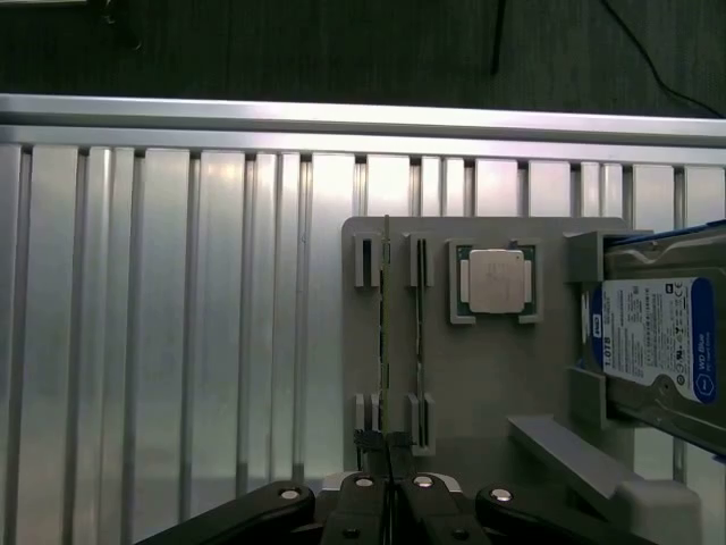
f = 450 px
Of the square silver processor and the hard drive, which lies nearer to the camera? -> the hard drive
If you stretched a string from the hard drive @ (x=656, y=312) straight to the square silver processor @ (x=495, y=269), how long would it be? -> 9.7 cm
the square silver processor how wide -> 3.8 cm
